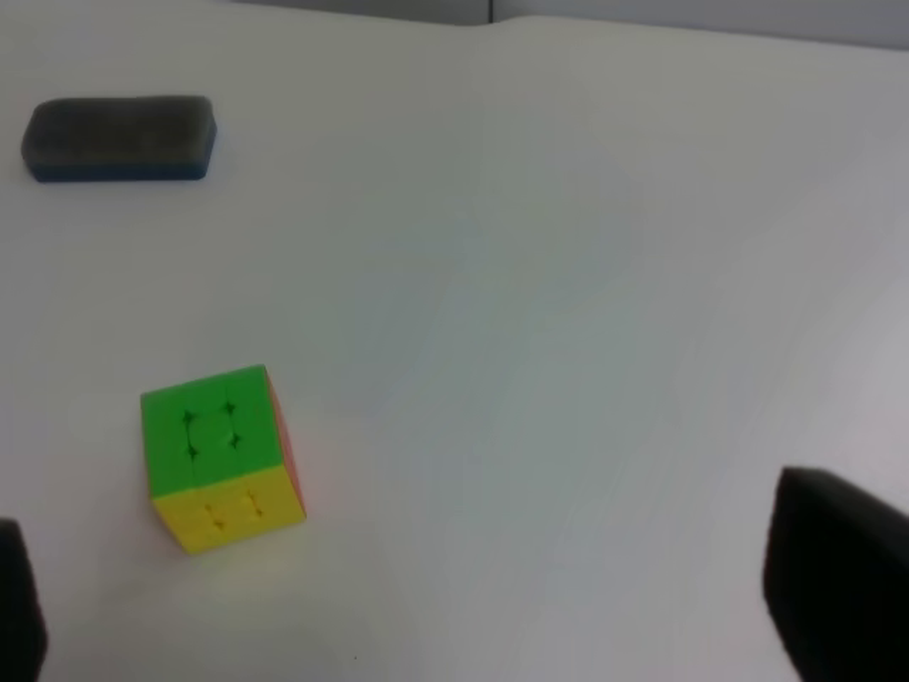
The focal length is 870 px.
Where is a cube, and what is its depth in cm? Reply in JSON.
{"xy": [219, 458], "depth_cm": 35.1}
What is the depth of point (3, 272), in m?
0.492
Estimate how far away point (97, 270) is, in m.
0.492
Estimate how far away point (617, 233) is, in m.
0.502
